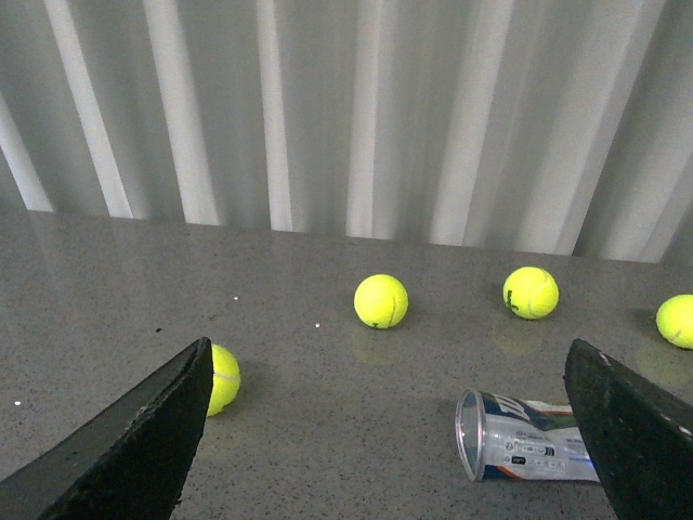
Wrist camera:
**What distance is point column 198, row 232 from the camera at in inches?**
About 29.6 inches.

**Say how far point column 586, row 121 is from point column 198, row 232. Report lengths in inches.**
About 25.0 inches.

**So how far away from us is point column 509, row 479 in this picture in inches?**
About 13.6 inches.

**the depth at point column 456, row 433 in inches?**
About 16.2 inches.

